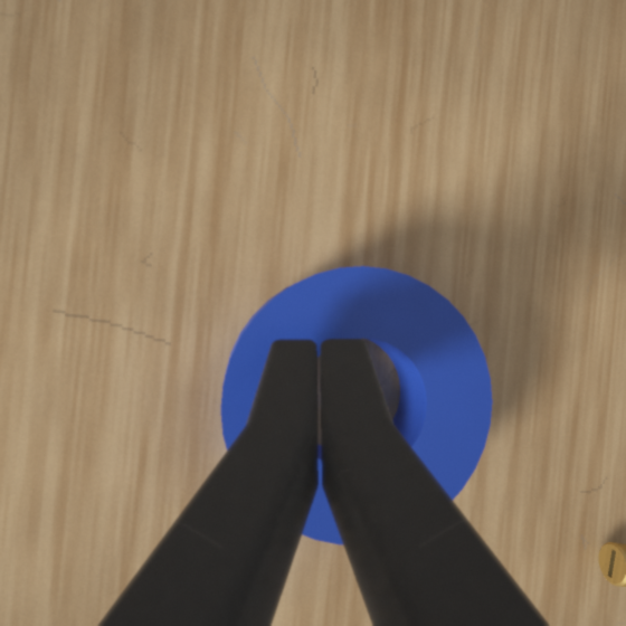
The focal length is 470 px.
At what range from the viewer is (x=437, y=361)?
0.12m

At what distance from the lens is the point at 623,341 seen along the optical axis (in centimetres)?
14.5

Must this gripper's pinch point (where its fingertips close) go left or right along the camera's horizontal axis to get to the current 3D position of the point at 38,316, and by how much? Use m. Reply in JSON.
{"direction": "left", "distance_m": 0.070}

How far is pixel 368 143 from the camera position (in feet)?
0.43

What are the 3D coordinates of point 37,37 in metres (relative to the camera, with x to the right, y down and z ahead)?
(-0.069, -0.069, 0.118)

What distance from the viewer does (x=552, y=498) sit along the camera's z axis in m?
0.14

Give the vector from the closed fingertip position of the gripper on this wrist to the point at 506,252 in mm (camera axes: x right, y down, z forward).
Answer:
(55, -31, 37)

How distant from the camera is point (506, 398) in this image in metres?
0.14

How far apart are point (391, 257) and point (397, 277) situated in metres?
0.02

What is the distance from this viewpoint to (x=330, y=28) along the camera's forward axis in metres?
0.13

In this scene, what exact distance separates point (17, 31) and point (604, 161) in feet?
0.54

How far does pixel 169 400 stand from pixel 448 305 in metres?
0.07

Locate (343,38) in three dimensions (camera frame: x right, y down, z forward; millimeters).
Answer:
(8, -76, 131)

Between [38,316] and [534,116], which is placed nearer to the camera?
[38,316]

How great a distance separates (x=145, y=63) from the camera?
0.402 feet

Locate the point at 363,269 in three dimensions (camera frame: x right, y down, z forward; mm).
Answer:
(12, -10, 112)

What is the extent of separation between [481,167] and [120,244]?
0.336ft

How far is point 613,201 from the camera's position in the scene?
0.14 m

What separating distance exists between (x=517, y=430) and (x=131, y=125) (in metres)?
0.14

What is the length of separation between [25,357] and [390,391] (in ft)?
0.31

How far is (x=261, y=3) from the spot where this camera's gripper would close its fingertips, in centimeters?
10.0

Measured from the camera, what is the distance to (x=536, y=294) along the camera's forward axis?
0.14 metres
